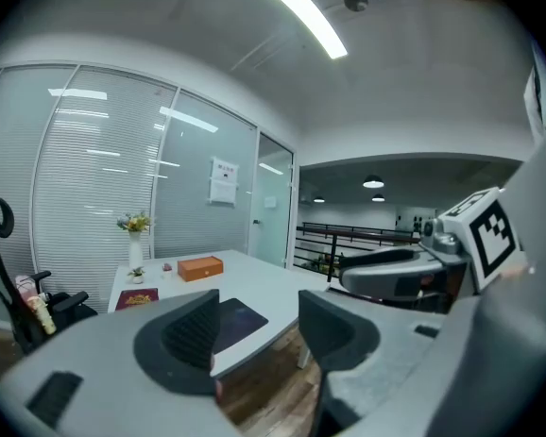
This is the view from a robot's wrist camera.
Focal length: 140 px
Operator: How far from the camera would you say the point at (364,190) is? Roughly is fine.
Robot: I'd estimate 460cm.
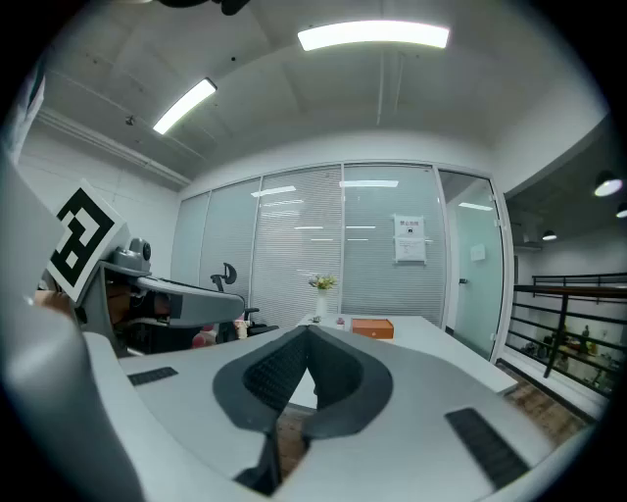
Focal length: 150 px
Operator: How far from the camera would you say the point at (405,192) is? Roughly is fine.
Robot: I'd estimate 141cm.
